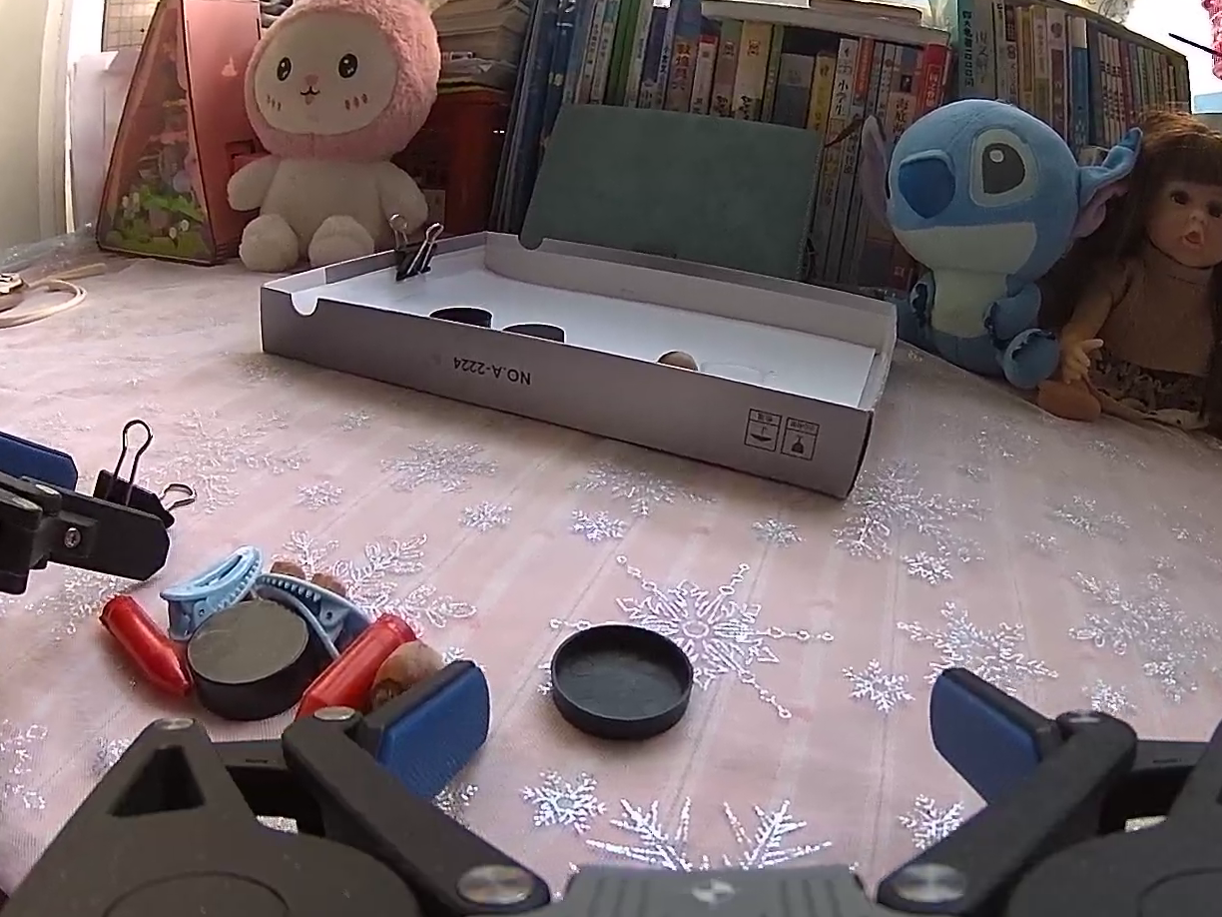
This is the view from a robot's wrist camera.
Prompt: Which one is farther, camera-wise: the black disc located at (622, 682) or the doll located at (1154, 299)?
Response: The doll, by depth.

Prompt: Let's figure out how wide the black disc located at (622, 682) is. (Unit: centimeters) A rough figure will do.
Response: 3 centimeters, roughly.

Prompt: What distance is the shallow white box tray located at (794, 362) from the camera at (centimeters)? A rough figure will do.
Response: The depth is 42 centimeters.

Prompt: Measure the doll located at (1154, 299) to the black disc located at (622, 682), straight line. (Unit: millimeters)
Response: About 451 millimeters.

